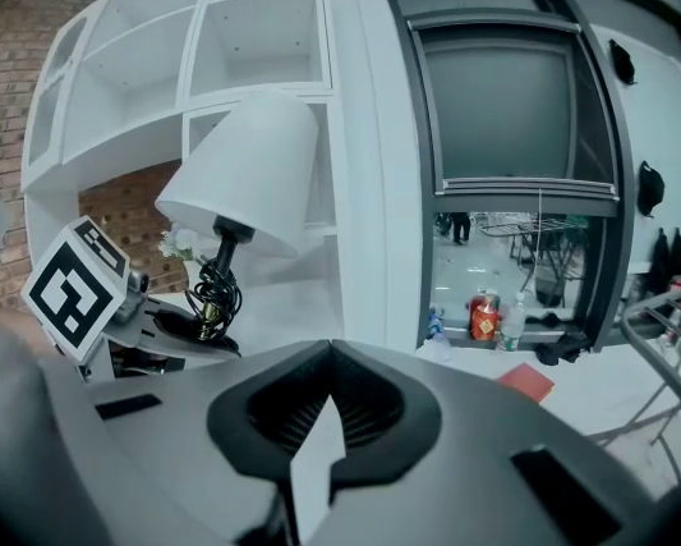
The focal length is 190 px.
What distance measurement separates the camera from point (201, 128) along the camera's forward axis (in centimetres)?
26.0

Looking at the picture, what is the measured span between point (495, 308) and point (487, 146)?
2.258 feet

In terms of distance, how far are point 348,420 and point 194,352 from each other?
0.131 meters

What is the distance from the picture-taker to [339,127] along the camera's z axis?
28.6 cm

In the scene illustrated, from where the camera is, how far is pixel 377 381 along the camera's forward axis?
0.074m

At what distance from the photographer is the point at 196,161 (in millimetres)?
118

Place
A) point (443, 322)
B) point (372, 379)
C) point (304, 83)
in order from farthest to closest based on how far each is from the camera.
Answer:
point (443, 322)
point (304, 83)
point (372, 379)

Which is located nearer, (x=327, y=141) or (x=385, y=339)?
(x=327, y=141)

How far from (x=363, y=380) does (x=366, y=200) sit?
492mm

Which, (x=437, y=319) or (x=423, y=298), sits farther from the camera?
(x=437, y=319)

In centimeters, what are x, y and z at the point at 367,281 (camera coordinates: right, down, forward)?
(8.0, 2.7, 57.4)

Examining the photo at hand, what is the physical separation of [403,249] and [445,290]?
0.566 meters

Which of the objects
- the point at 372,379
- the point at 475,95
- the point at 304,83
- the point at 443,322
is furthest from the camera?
the point at 443,322

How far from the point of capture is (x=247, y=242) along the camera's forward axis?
0.636 feet

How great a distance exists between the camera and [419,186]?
46.6 centimetres

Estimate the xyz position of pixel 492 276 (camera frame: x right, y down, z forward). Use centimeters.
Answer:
(75.7, 3.6, 82.7)

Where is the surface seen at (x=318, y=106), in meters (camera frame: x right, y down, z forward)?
(-0.039, -0.300, 0.274)

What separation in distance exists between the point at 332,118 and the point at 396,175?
24.7cm

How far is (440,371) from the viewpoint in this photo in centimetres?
7.3

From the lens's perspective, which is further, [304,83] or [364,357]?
[304,83]

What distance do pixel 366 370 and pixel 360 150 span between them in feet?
1.752

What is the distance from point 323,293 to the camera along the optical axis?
24.20 inches

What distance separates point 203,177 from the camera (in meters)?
0.117
